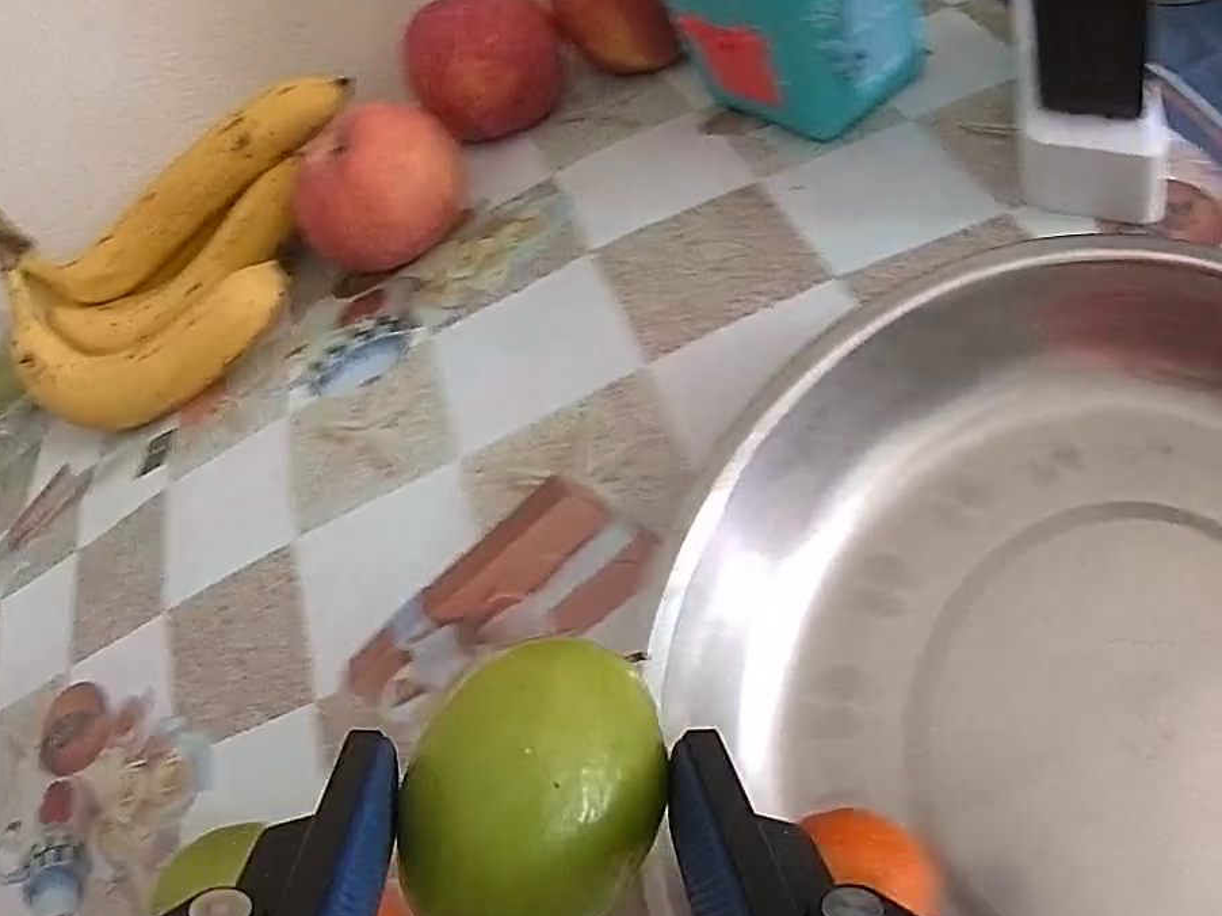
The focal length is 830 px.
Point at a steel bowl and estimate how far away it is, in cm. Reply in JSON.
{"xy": [1140, 287], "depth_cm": 16.2}
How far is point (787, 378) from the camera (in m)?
0.189
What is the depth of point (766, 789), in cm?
17.9
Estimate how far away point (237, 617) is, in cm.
28.2
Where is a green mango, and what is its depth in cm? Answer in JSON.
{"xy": [530, 802], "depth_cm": 10.9}
